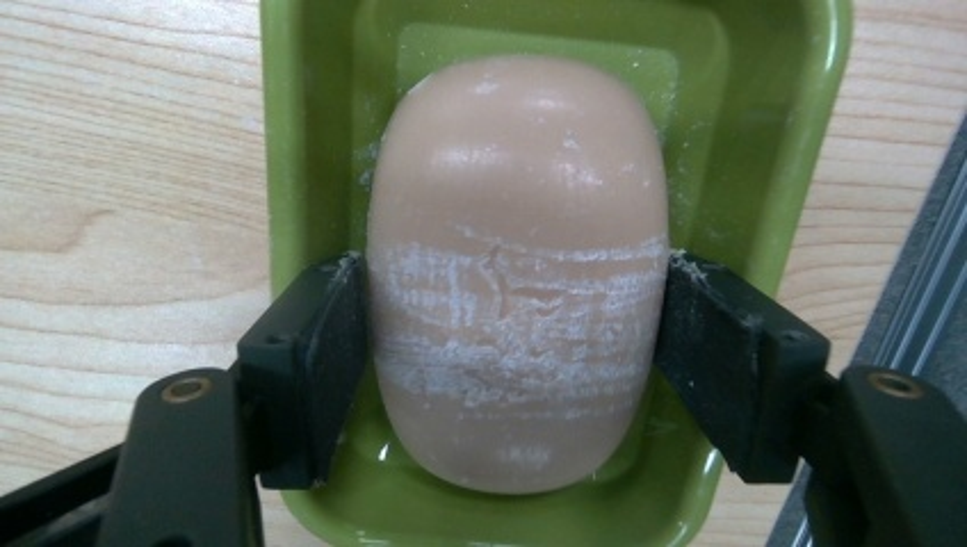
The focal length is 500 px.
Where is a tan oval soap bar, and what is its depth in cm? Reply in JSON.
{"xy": [518, 245], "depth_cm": 7.3}
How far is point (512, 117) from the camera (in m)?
0.070
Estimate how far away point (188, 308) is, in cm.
13.1
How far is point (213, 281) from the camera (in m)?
0.128
